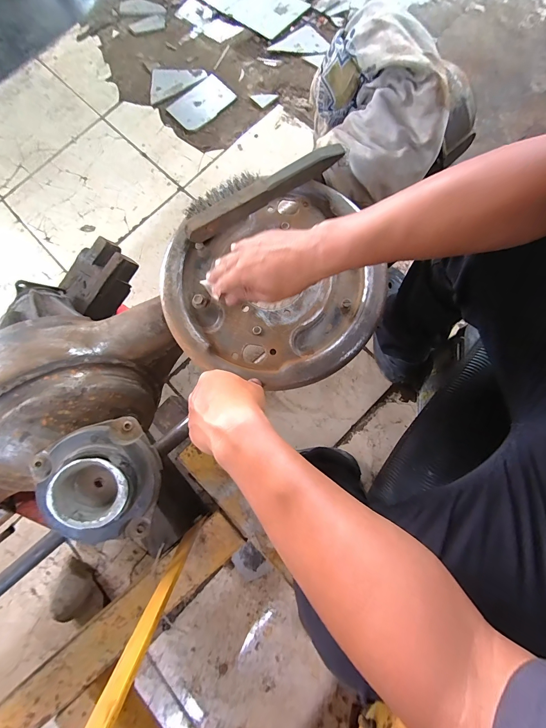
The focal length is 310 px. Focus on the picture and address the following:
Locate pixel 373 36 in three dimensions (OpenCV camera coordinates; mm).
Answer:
(128, -418, 373)

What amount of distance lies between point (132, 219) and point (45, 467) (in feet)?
2.389

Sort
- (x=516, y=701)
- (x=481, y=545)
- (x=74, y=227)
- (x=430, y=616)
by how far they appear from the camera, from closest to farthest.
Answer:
(x=516, y=701) < (x=430, y=616) < (x=481, y=545) < (x=74, y=227)

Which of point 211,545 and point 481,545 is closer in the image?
point 481,545

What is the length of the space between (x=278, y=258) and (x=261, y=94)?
90.1 cm

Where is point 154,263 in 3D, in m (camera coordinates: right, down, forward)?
(-0.321, -0.277, 0.827)

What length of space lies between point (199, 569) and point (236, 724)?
1.128 ft

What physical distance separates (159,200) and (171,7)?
707 millimetres

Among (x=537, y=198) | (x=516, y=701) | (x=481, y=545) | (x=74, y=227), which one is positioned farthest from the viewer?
(x=74, y=227)

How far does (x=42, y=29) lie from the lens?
950 millimetres

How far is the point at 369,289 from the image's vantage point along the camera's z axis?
39.8cm

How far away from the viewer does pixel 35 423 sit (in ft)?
1.164

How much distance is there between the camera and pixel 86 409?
0.390m

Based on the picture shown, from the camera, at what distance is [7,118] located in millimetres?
895

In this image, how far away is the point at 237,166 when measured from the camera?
0.860 metres

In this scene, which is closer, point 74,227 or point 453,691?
point 453,691

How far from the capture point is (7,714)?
509 millimetres

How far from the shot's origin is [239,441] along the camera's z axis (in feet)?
0.802

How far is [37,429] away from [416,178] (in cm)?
59.4

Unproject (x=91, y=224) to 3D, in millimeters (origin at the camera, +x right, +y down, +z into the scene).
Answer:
(-507, -392, 845)

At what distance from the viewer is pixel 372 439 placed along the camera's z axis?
707mm

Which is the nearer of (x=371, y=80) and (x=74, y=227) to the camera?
(x=371, y=80)

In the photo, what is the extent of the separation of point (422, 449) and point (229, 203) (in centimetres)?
46.5
